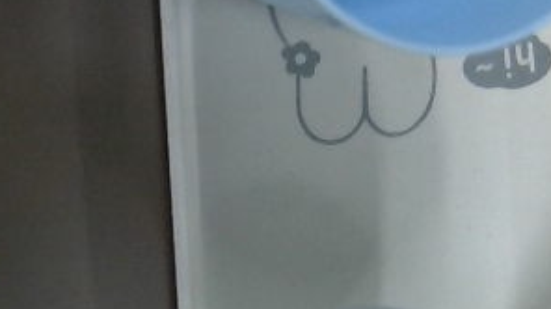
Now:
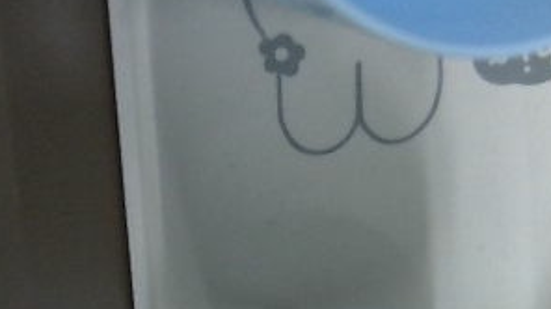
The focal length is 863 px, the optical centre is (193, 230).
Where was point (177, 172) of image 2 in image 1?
[213, 155]
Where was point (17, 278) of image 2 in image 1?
[78, 241]
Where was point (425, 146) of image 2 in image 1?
[421, 138]
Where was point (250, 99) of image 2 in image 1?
[274, 96]
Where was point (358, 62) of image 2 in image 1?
[364, 65]
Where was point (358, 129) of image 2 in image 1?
[364, 123]
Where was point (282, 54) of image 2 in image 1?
[301, 59]
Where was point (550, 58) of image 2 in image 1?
[528, 66]
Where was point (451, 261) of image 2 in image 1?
[444, 238]
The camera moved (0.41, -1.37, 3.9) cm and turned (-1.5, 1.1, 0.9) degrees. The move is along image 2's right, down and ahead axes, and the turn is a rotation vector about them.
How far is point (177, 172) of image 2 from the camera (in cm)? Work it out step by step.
Same point in image 1: (213, 155)
Lens distortion: small
Corrected for the turn = (213, 155) rotated by (1.5, -1.1, -0.9) degrees = (195, 132)
Shift in y = 132 - 172 = -40 px
Pixels from centre = 132 - 230 = -98 px
Depth = (focal length * move down - pixels from centre * move ahead) / shift = (863 * (-1.37) - (-98) * 3.9) / (-40) = (-1182.31 - (-382.2)) / (-40) = -800.11 / (-40) = 20.0 cm
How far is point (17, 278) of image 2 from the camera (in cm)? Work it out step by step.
Same point in image 1: (78, 241)
Lens distortion: small
Corrected for the turn = (78, 241) rotated by (1.5, -1.1, -0.9) degrees = (61, 220)
Shift in y = 220 - 278 = -58 px
Pixels from centre = 220 - 230 = -10 px
Depth = (focal length * move down - pixels from centre * move ahead) / shift = (863 * (-1.37) - (-10) * 3.9) / (-58) = (-1182.31 - (-39)) / (-58) = -1143.31 / (-58) = 19.7 cm
